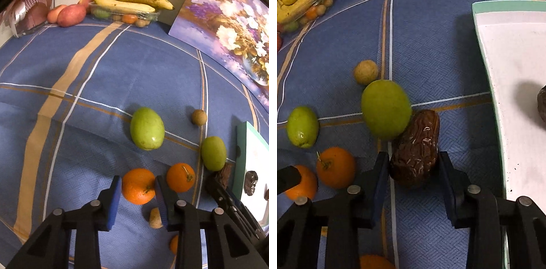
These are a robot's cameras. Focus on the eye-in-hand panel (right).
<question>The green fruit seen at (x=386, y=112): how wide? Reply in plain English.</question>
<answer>Measured across, the green fruit seen at (x=386, y=112) comes to 38 millimetres.</answer>
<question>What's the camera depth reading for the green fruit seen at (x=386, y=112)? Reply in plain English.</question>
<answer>From the viewpoint of this photo, the green fruit seen at (x=386, y=112) is 122 millimetres away.</answer>
